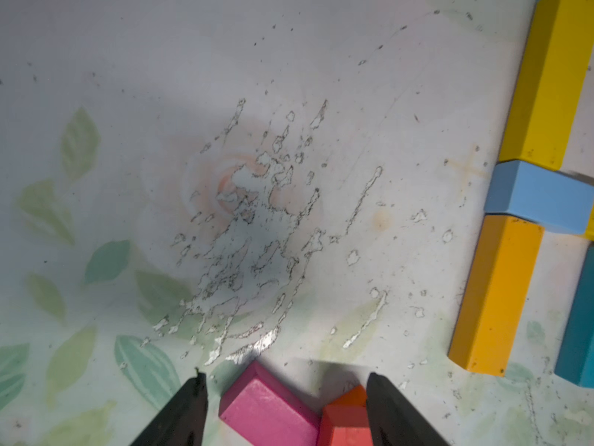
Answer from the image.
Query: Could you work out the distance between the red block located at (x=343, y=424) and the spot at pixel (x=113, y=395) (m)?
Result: approx 0.122 metres
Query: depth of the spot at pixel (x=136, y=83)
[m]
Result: It's roughly 0.121 metres from the lens.
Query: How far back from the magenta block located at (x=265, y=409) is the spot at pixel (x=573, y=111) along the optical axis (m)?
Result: The spot at pixel (x=573, y=111) is 0.025 metres farther back.
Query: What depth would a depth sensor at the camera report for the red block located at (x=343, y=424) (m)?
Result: 0.126 metres or so.
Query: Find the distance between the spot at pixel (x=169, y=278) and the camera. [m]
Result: Roughly 0.127 metres from the viewpoint.
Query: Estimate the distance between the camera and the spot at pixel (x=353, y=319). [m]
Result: About 0.149 metres from the camera.
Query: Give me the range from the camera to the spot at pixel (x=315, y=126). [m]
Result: About 0.139 metres from the camera.
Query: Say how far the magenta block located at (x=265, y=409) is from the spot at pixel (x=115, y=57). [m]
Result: The distance is about 0.179 metres.
